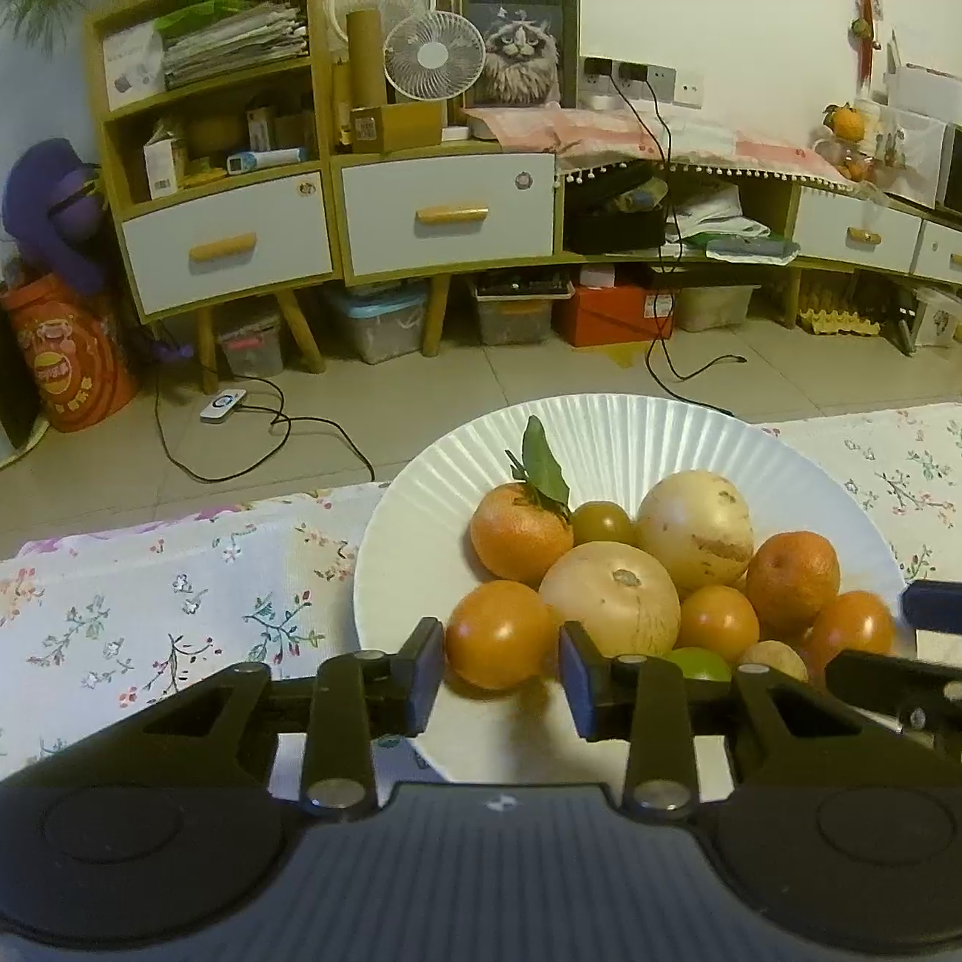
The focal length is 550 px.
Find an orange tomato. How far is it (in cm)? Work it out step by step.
Pixel: (499, 632)
Edges: (493, 692), (510, 580)
Apparent span = √((510 - 493)² + (692 - 580)²) = 113 px
Real span ≈ 3.3 cm
Distance from the camera = focal length · real span / apparent span = 550 · 3.3 / 113 = 16.1 cm
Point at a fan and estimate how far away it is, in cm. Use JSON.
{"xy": [433, 55], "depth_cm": 73.1}
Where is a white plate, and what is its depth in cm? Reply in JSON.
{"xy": [442, 473], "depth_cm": 22.7}
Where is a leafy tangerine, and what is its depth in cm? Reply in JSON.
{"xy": [521, 530], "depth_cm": 19.4}
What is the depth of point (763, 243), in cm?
93.9
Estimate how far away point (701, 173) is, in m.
0.907
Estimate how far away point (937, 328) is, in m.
1.171
